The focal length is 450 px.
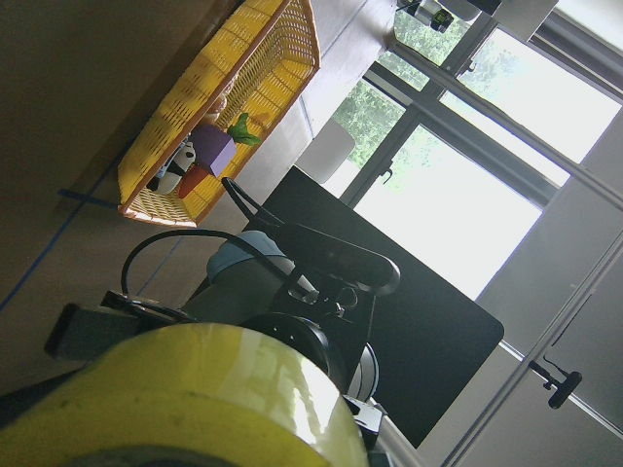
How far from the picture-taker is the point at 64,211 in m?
0.603

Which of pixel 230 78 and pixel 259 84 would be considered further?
pixel 259 84

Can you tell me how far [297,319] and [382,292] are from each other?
66mm

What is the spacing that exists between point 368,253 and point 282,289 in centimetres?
7.8

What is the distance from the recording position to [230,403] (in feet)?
0.299

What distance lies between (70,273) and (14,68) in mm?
395

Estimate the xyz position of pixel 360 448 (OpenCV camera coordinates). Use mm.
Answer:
(12, 54, 115)

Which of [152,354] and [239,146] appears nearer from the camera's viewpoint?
[152,354]

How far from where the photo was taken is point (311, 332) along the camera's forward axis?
10.35 inches

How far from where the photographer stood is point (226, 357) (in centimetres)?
10.9

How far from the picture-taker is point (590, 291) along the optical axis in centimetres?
133.5

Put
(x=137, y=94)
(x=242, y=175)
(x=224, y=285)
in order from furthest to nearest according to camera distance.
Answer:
(x=242, y=175) > (x=137, y=94) > (x=224, y=285)

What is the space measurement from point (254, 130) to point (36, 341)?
0.528 meters

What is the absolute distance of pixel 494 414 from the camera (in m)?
1.321

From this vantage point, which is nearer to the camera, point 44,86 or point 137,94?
point 44,86

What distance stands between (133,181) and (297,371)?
54.3 centimetres

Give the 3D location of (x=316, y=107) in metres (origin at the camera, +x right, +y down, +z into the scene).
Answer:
(0.013, -0.353, 1.240)

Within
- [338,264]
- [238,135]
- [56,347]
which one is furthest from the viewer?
[238,135]

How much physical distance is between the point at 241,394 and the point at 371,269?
0.695 feet

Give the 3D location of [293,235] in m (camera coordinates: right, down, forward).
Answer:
(-0.013, 0.000, 0.325)

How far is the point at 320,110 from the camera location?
128.8 centimetres

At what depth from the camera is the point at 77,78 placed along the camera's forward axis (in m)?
0.474

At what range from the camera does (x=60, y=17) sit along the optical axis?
411mm
